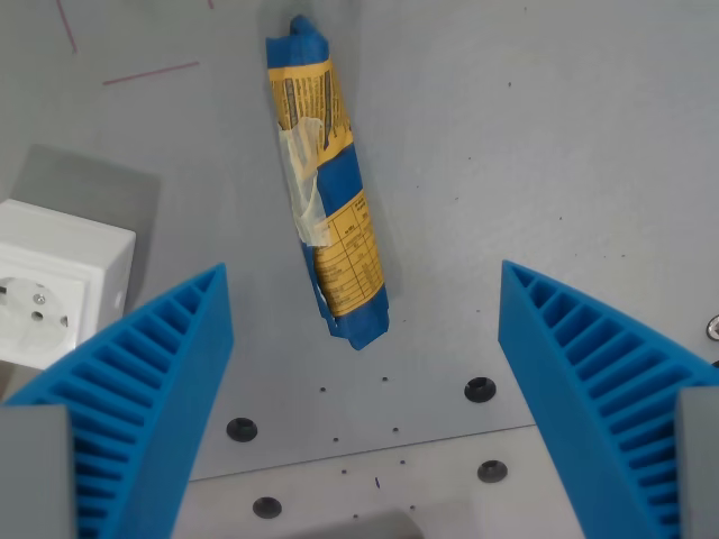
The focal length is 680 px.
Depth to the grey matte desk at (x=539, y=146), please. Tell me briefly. It's roughly 32.8 cm from the lens.
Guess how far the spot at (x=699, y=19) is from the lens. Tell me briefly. That's 30.5 cm.
